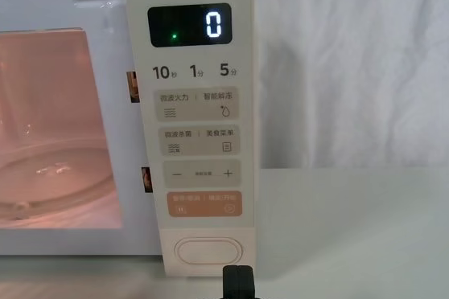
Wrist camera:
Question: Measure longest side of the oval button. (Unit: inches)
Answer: It's 2.2in long.

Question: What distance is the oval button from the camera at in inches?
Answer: Depth: 10.6in.

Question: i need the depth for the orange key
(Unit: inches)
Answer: The depth is 9.9in.

